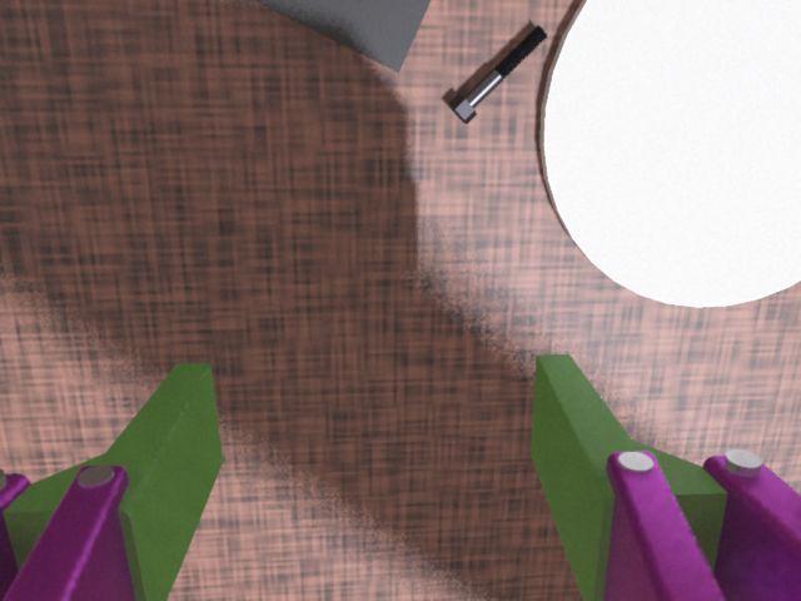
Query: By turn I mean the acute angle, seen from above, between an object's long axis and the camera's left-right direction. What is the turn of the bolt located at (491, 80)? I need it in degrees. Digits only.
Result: 44
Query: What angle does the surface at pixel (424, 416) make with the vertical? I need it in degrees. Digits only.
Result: 90
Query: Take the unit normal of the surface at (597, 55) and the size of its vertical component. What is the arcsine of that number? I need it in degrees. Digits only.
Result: 90
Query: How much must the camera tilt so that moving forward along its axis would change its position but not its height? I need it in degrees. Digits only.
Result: 70
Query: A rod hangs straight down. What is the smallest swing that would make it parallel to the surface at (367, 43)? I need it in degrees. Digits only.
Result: 90
